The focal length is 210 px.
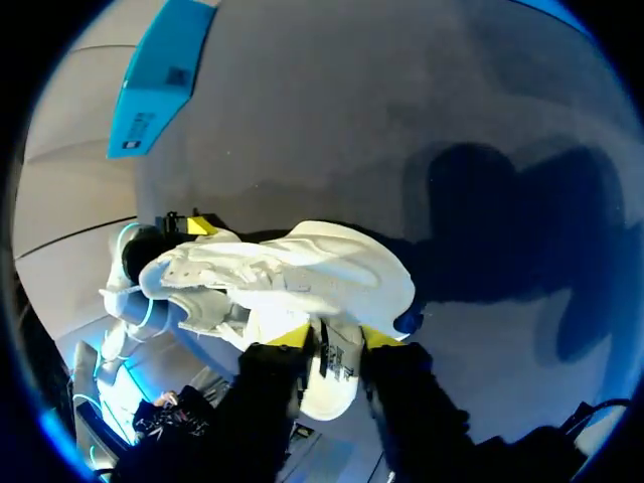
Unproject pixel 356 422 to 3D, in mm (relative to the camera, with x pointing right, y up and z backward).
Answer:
(31, -262, -237)

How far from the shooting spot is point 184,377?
1.461 m

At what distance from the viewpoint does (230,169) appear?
8.65 inches

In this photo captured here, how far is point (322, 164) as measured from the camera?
0.169 meters

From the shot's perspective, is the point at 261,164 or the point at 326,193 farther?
the point at 261,164

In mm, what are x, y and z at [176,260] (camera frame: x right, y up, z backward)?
(-174, -14, -183)

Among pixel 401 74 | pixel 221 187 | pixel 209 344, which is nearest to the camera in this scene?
pixel 401 74

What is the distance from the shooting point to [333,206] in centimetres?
17.3

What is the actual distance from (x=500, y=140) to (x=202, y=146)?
0.349m

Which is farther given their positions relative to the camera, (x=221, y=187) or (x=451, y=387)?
(x=221, y=187)

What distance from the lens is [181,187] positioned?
290 millimetres

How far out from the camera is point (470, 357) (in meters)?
0.147

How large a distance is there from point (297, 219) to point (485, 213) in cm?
15.8

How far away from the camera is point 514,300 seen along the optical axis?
0.397ft

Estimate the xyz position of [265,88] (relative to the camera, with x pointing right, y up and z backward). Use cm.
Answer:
(-7.7, 17.3, -17.2)

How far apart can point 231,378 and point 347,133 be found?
1.800 feet

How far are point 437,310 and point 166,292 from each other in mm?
285

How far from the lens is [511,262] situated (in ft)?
0.388

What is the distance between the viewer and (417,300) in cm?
16.0

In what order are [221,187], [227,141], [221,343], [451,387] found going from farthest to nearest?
[221,343], [221,187], [227,141], [451,387]

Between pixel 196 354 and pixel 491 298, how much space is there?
0.729 metres

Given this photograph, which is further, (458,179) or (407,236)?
(407,236)

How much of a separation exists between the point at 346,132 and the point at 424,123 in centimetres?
6.2
